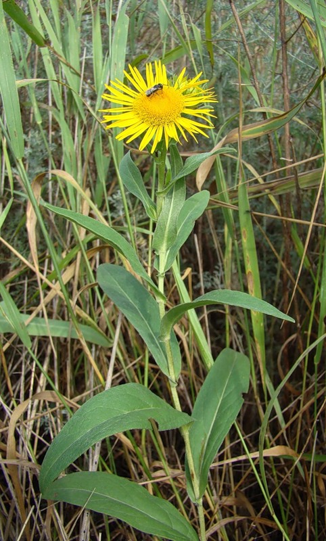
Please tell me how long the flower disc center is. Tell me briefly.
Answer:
I'd say 0.7 in.
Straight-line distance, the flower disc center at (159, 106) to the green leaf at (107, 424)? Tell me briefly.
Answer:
Best guess: 4.4 in.
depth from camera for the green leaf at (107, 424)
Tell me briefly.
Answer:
The depth is 9.8 in.
